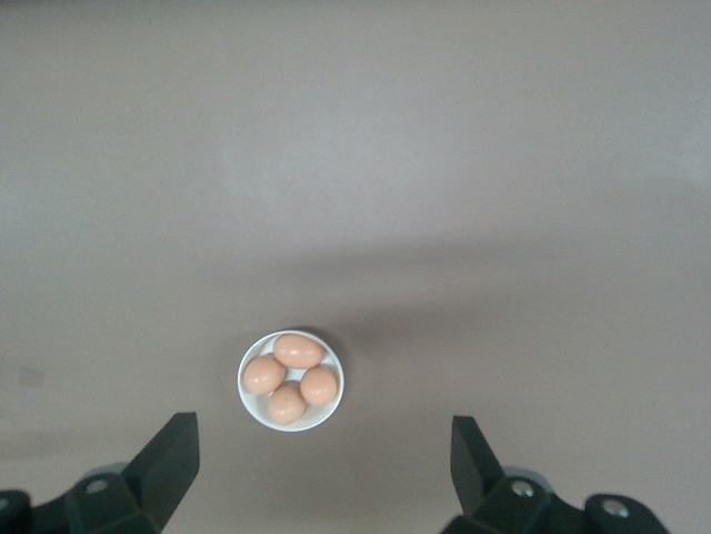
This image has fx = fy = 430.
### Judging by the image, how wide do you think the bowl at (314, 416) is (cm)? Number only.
12

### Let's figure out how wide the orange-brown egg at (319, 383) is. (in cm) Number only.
4

